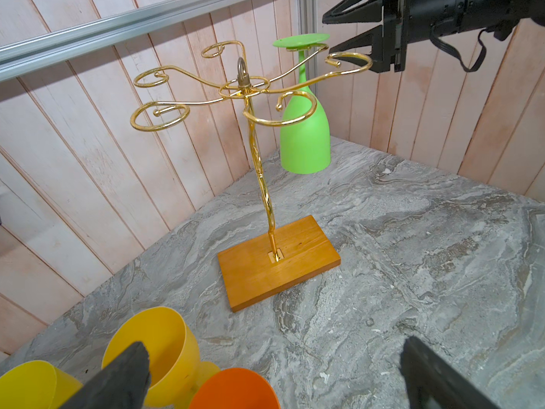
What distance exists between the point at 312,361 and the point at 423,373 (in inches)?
13.55

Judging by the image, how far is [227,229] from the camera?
1.929 feet

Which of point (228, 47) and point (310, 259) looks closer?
point (310, 259)

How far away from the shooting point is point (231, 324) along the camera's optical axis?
0.436 metres

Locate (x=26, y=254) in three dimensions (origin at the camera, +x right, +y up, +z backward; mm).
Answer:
(-429, -81, -448)

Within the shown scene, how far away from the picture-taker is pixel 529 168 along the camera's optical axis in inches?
22.09

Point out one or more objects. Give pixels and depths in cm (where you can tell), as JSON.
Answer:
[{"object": "green wine glass", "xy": [305, 137]}, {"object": "wine glass rack", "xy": [263, 184]}, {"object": "orange cup", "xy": [232, 398], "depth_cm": 25.8}]

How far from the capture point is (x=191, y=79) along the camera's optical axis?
0.557 metres

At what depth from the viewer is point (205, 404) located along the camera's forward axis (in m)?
0.237

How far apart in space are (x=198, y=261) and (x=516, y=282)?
56.6cm

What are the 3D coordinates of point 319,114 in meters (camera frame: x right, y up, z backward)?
(0.068, 0.120, -0.371)

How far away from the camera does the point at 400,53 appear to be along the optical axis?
0.326 m

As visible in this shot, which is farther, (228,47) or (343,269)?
(228,47)

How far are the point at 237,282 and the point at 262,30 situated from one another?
1.852ft

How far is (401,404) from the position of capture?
32.9 cm

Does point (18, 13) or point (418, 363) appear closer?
point (418, 363)

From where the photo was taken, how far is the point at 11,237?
0.426 m

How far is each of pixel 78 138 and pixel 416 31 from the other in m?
0.535
